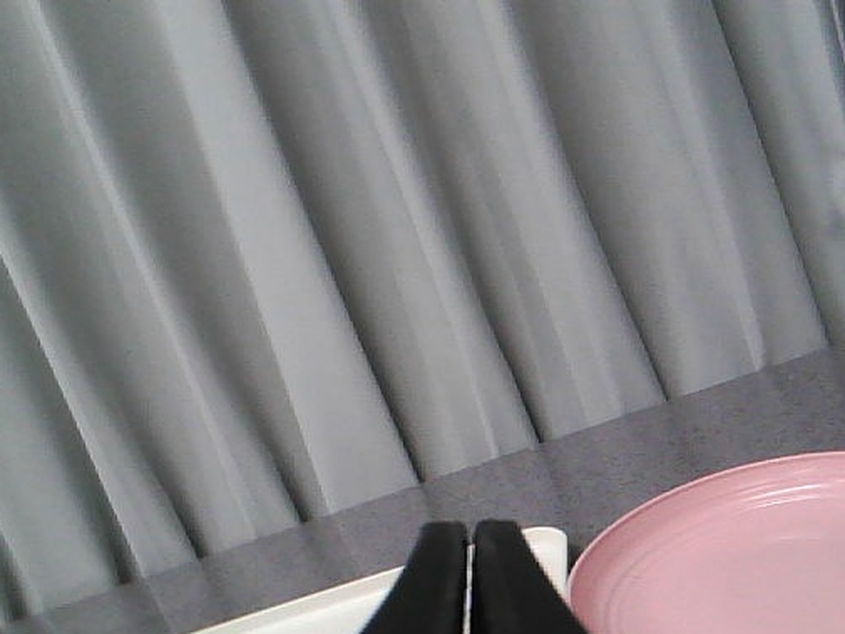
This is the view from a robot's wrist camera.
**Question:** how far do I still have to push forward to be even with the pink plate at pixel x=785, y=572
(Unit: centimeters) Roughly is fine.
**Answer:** 24 centimeters

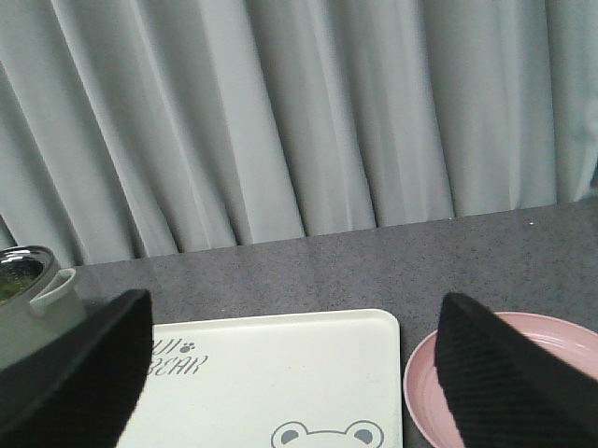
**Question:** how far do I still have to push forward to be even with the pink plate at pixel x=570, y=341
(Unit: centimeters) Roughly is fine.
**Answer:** 27 centimeters

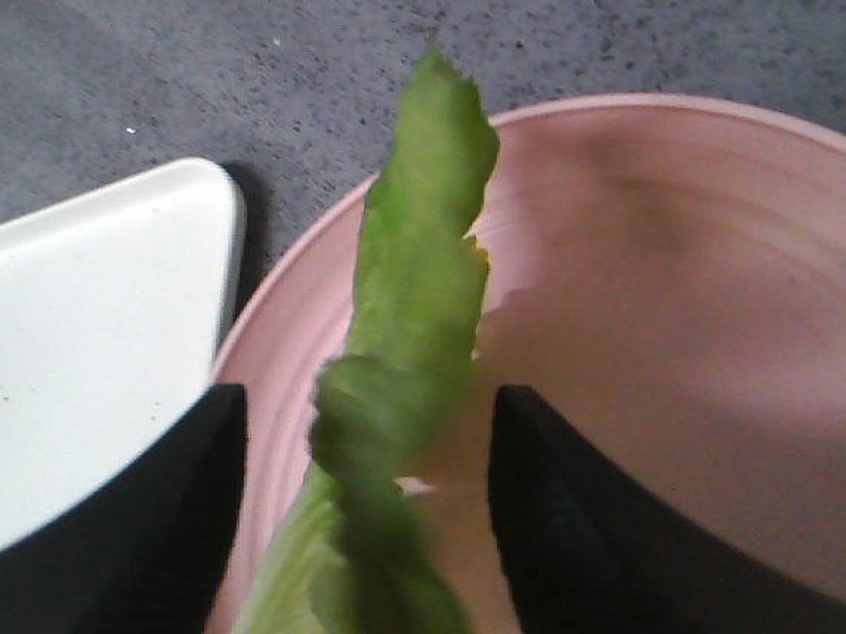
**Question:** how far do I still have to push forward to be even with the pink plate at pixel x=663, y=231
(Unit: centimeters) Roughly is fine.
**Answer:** 6 centimeters

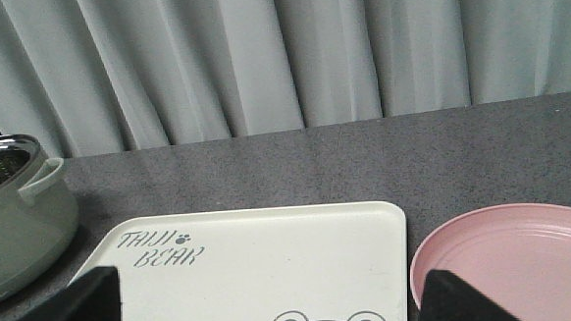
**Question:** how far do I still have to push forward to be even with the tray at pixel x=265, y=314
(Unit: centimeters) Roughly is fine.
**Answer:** 29 centimeters

